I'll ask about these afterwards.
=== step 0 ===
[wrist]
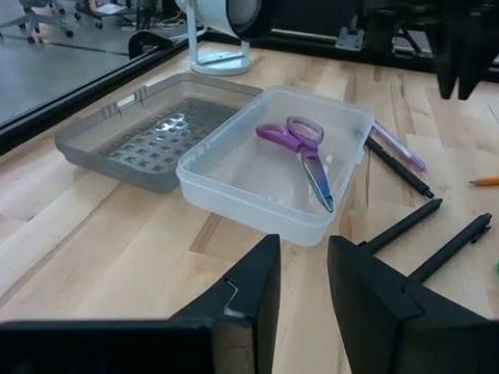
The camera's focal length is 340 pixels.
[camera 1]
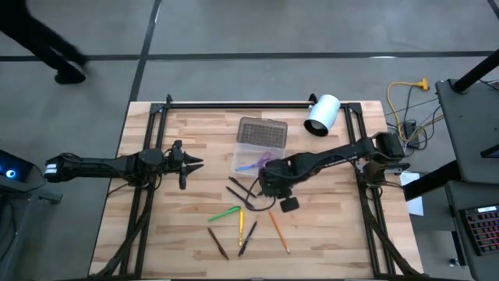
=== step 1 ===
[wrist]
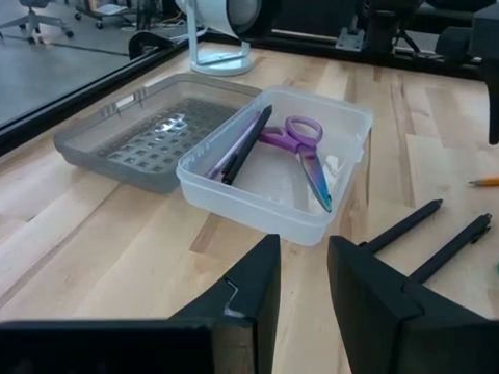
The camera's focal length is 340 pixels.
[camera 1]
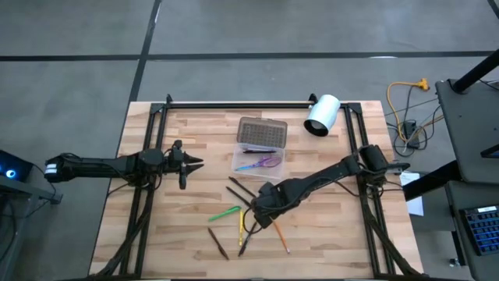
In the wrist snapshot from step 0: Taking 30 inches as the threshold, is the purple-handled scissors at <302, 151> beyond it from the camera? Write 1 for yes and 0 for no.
0
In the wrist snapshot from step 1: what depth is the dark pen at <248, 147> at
About 13.5 inches.
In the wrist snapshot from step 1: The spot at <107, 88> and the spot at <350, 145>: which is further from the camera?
The spot at <107, 88>.
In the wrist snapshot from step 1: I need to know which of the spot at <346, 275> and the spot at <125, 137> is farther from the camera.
The spot at <125, 137>.
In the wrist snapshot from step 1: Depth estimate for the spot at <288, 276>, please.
About 9.5 inches.
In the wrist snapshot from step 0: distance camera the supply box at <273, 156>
About 14.3 inches.
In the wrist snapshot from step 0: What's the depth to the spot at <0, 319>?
About 8.5 inches.
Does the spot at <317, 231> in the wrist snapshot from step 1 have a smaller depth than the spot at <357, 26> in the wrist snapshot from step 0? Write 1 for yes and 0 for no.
1
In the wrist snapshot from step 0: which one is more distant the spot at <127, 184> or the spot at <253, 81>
The spot at <253, 81>.
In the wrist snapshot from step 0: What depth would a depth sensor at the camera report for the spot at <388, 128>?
About 16.9 inches.
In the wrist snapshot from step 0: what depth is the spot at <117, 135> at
About 14.9 inches.
